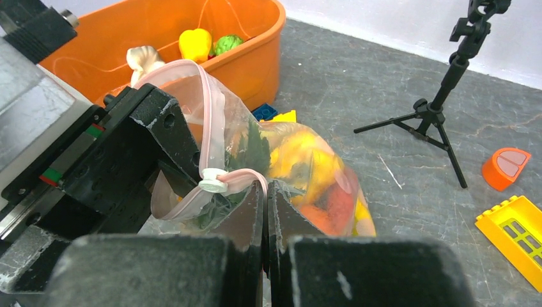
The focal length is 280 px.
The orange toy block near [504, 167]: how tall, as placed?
3.3 cm
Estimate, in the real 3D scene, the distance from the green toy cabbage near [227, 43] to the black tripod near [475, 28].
38.2 cm
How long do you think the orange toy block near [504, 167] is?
6.7 cm
